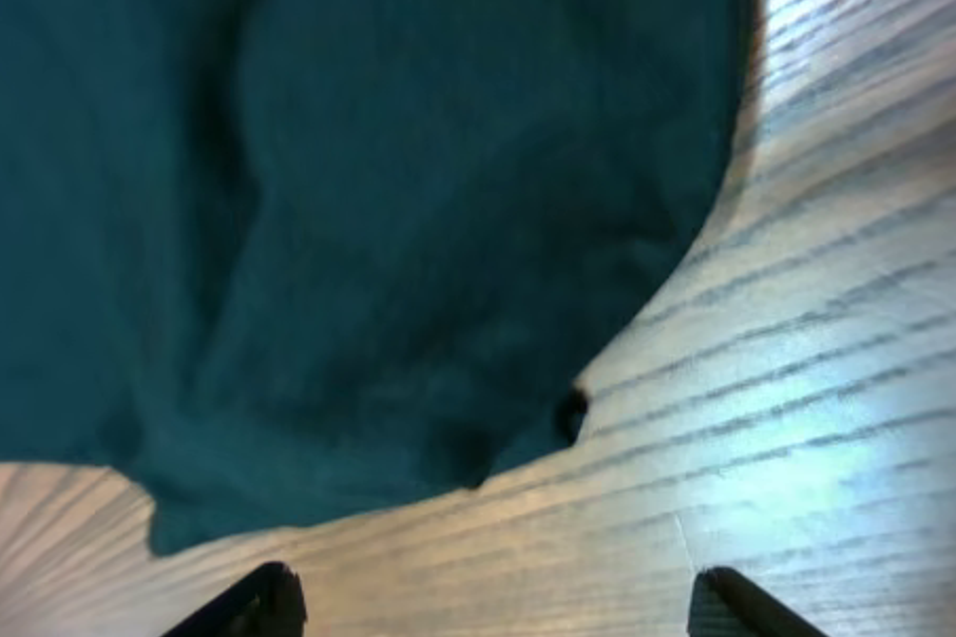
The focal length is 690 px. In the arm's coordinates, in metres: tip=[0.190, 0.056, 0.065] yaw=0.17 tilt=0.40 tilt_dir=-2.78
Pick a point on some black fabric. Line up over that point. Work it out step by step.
Black fabric: at (258, 220)
Spot straight below the gripper: (626, 351)
Gap right in the image ≈ -0.090 m
Gap up in the image ≈ 0.024 m
Image right, in the arm's axes = (cos(yaw), sin(yaw)) = (cos(0.17), sin(0.17)) = (0.986, 0.169)
Image up, in the arm's axes = (-sin(yaw), cos(yaw)) = (-0.169, 0.986)
Move = gap right × image right + gap up × image up = -0.090 × (0.986, 0.169) + 0.024 × (-0.169, 0.986) = (-0.093, 0.008) m
Goal = tip + move = (0.190, 0.056) + (-0.093, 0.008) = (0.097, 0.064) m
Distance to move = √((-0.093)² + 0.008²) = 0.093 m
Lined up to begin with (within 0.02 m)? 0.093 ≥ 0.02, so no
